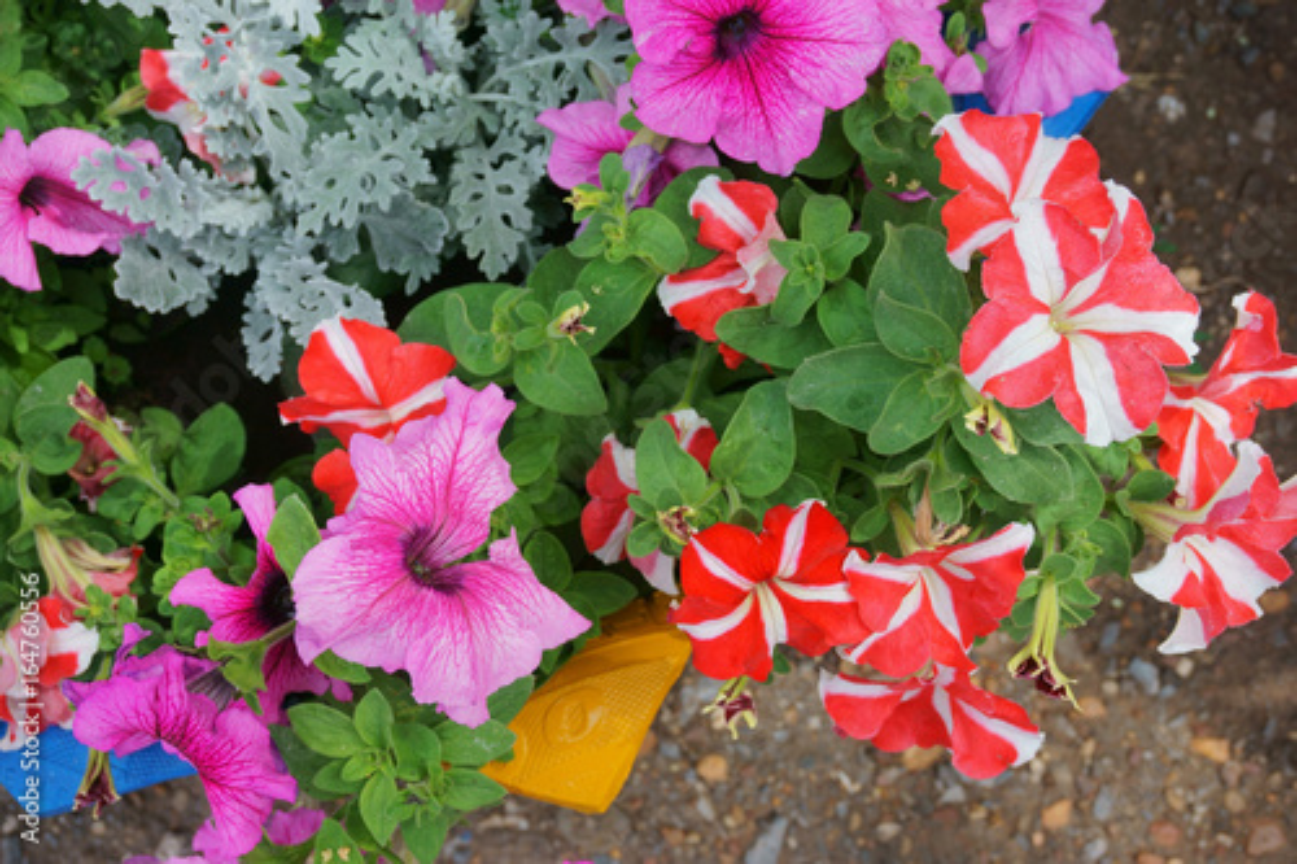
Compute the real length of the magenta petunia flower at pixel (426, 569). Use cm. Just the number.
9.0
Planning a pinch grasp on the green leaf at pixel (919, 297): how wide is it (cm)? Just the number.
2.6
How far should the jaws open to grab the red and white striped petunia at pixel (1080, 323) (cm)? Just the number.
6.4
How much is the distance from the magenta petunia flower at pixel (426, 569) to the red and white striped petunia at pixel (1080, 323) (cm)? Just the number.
19.0
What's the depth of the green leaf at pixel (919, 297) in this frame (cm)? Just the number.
52.0
